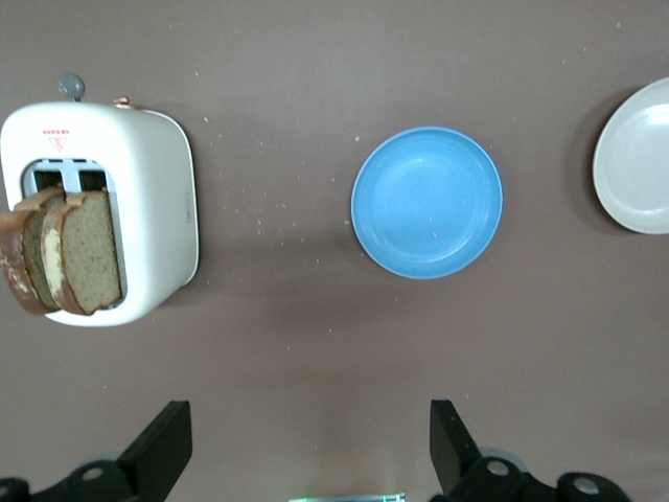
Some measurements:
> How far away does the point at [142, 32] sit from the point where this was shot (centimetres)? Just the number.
49.0
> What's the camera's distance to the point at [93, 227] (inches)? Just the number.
14.5
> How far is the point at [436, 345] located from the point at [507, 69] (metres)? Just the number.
0.389
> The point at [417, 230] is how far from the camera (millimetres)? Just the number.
554
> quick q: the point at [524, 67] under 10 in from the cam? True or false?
false
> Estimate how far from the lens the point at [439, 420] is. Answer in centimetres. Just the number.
13.4
